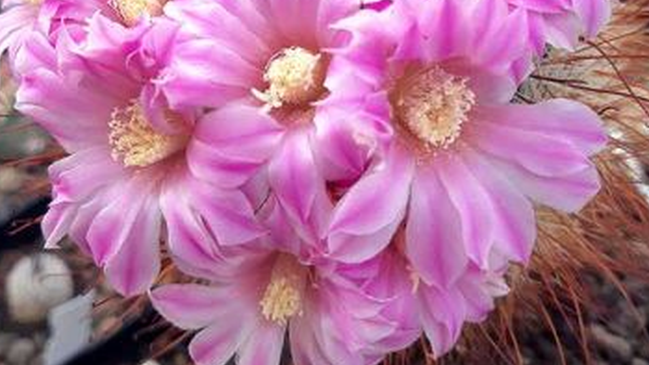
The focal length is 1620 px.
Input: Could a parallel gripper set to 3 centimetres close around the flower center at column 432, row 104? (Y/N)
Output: Y
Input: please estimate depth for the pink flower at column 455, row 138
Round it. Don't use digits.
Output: twenty-seven centimetres
